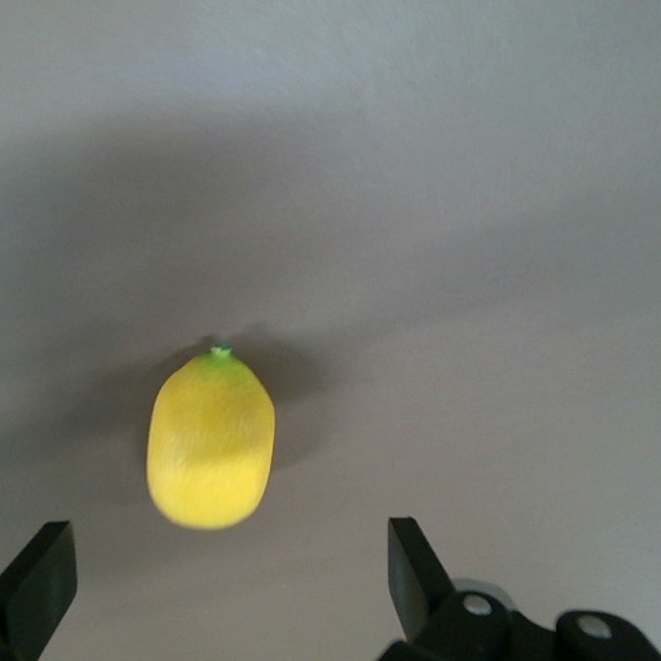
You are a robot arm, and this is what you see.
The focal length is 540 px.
Current distance from fingertips to the lemon? Use a full sentence.
Answer:
The lemon is located 0.077 m from the end effector's fingertips.
